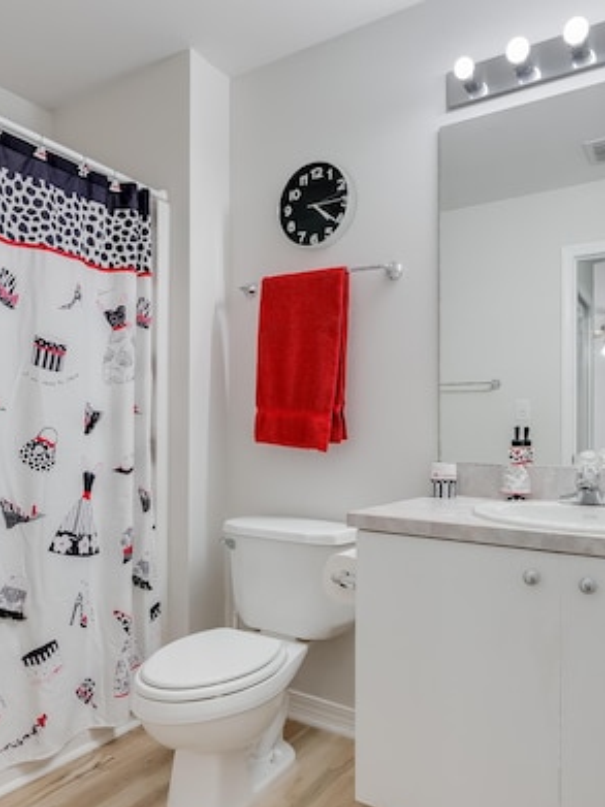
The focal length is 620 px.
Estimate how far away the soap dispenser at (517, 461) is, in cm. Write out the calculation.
Edges: (521, 424), (515, 500)
Real span ≈ 21.9 cm
Span in pixels = √((521 − 515)² + (500 − 424)²) = 76 px
Distance from the camera = focal length × real span ÷ span in pixels = 620 × 21.9 ÷ 76 = 178.7 cm
